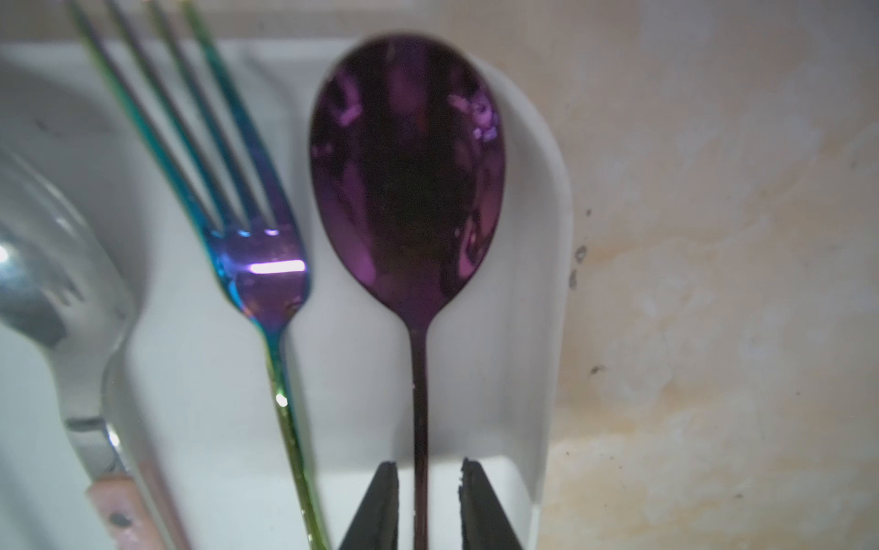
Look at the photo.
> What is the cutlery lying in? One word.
Tray
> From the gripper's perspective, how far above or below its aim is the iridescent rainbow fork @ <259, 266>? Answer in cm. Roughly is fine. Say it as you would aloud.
up: six centimetres
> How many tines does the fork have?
The fork has four tines.
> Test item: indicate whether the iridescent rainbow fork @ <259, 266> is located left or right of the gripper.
left
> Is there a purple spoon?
Yes, there is a purple spoon.
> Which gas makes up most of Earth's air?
Nitrogen
